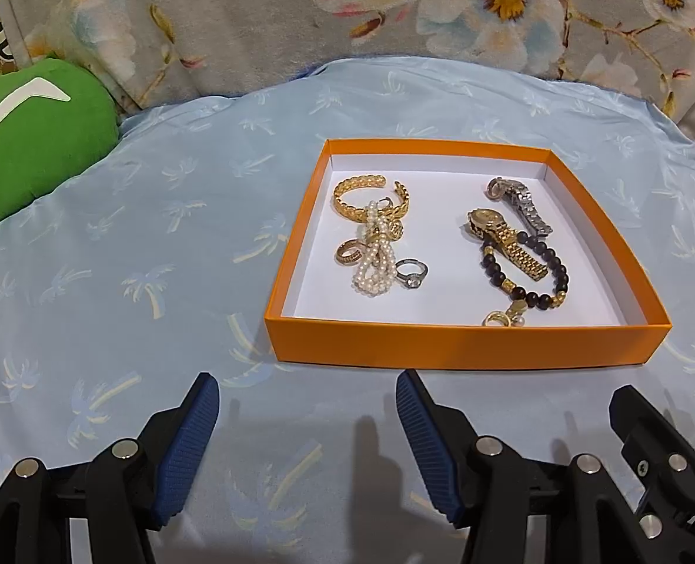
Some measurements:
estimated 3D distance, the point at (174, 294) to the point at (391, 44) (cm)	43.4
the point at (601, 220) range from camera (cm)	20.2
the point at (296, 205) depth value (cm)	27.3
